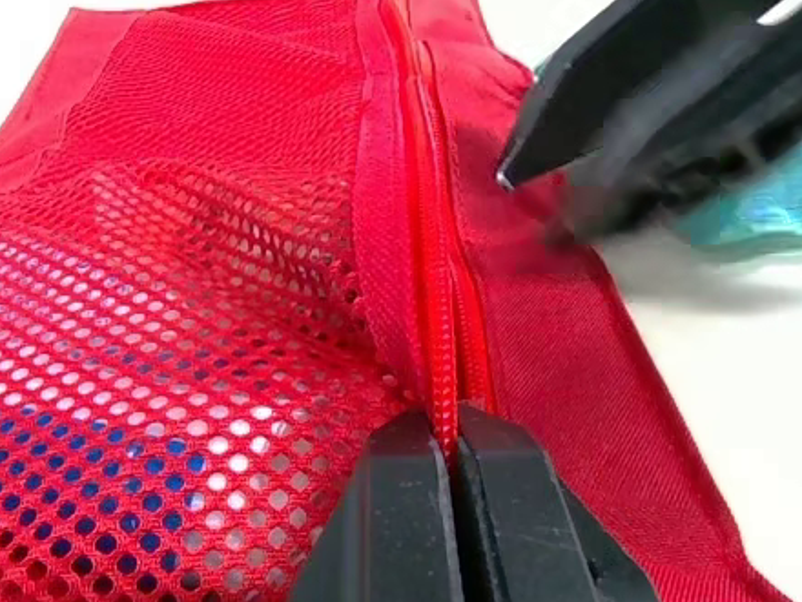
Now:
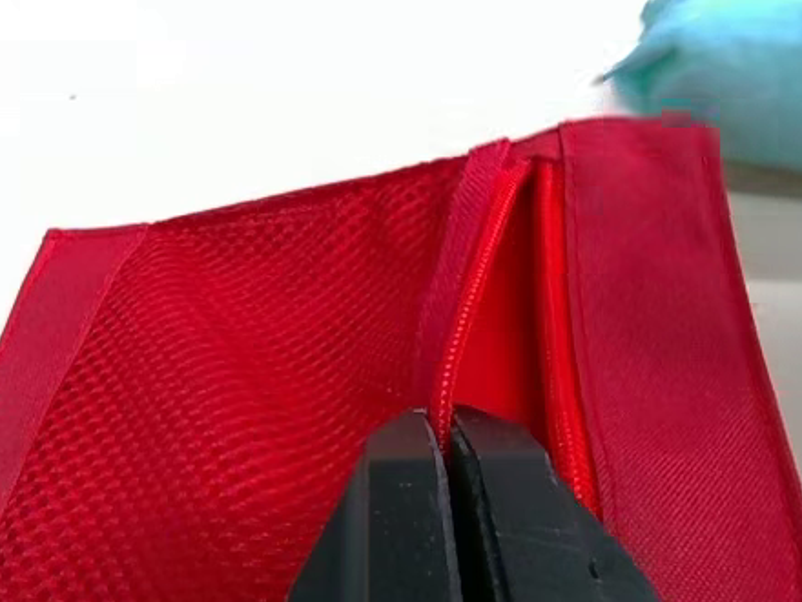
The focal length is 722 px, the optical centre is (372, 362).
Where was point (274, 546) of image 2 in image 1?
[257, 286]
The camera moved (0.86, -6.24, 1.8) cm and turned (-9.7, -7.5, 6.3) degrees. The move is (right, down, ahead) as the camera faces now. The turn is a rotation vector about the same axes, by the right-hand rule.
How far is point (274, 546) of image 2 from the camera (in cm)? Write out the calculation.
Same point in image 1: (257, 286)
Lens distortion: small
Corrected for the turn = (257, 286) rotated by (9.7, 7.5, -6.3) degrees = (336, 169)
Disparity in y = 169 − 546 = -377 px
Pixels from centre = 169 − 362 = -193 px
Depth = (focal length × move down − pixels from centre × move ahead) ÷ disparity = (722 × (-6.24) − (-193) × 1.8) ÷ (-377) = (-4505.28 − (-347.4)) ÷ (-377) = -4157.88 ÷ (-377) = 11.0 cm
